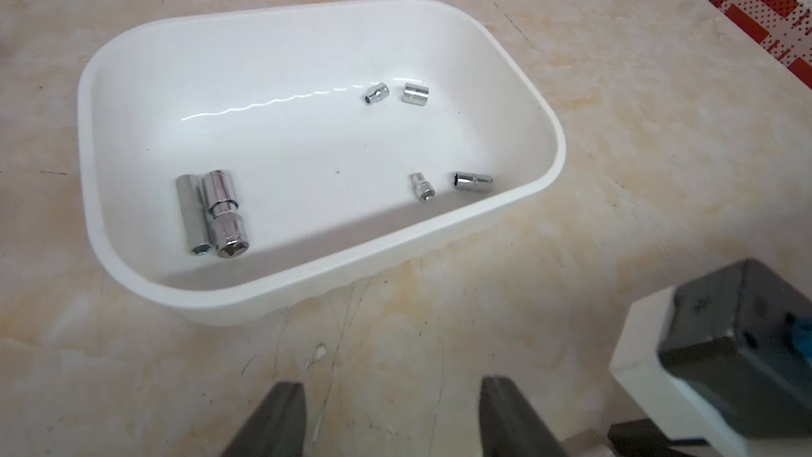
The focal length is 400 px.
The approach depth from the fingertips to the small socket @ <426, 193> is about 17.5 centimetres.
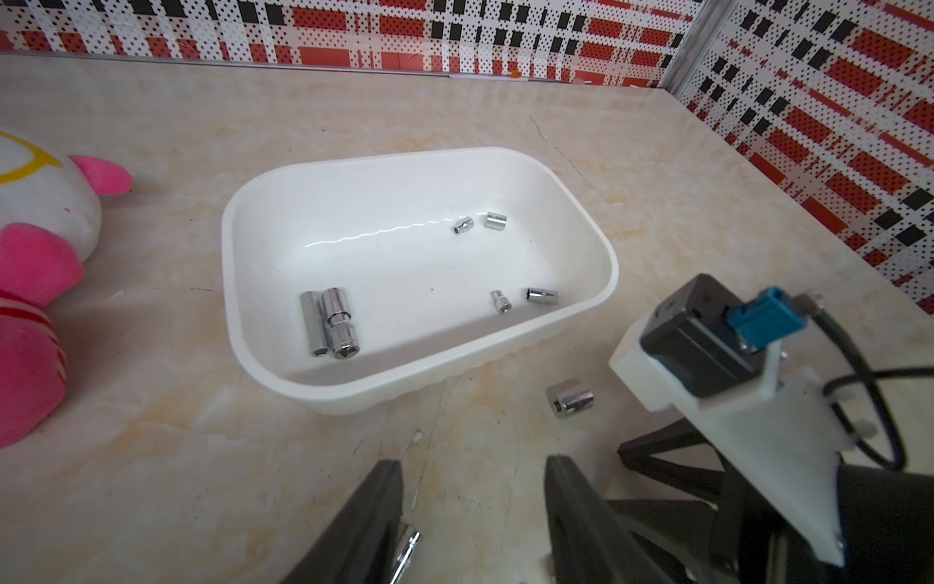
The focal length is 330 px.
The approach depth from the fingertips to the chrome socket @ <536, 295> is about 18.6 centimetres.
